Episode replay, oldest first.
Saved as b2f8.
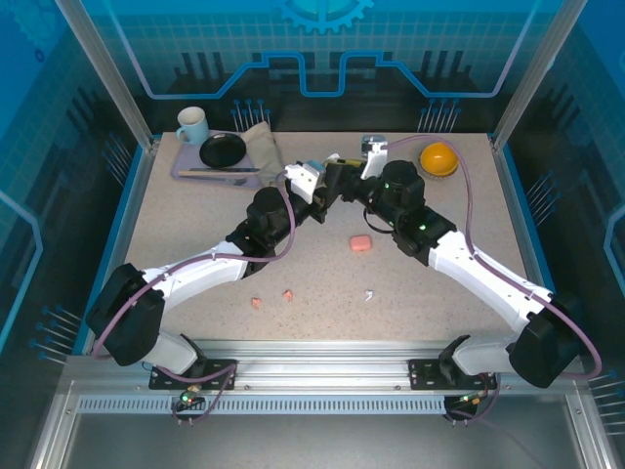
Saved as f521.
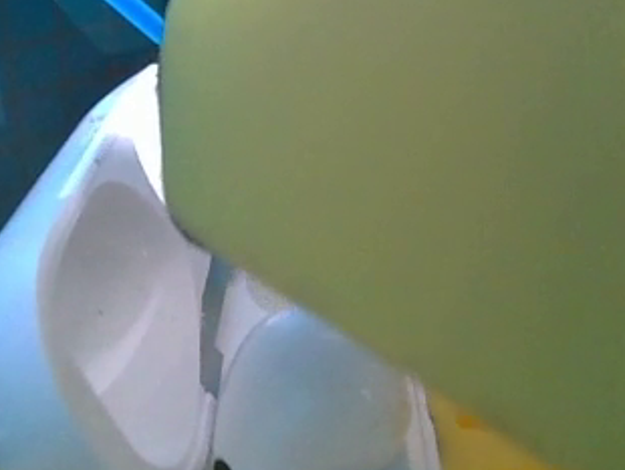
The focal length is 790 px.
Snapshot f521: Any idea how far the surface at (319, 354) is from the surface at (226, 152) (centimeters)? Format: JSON {"answer_cm": 2.2}
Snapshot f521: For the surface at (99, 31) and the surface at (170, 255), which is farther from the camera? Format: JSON {"answer": "surface at (99, 31)"}
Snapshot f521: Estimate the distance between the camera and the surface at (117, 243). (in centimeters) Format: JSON {"answer_cm": 6.4}
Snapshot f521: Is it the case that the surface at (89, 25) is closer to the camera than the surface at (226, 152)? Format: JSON {"answer": false}
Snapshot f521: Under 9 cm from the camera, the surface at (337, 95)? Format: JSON {"answer": true}
